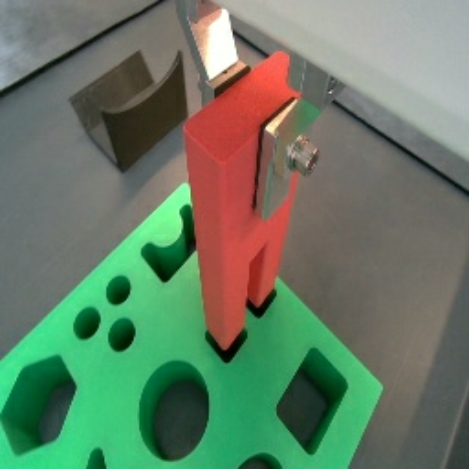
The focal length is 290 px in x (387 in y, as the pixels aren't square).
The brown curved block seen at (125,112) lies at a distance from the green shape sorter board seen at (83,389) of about 231 mm.
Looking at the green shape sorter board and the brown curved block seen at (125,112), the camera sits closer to the green shape sorter board.
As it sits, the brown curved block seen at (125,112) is 67 mm tall.
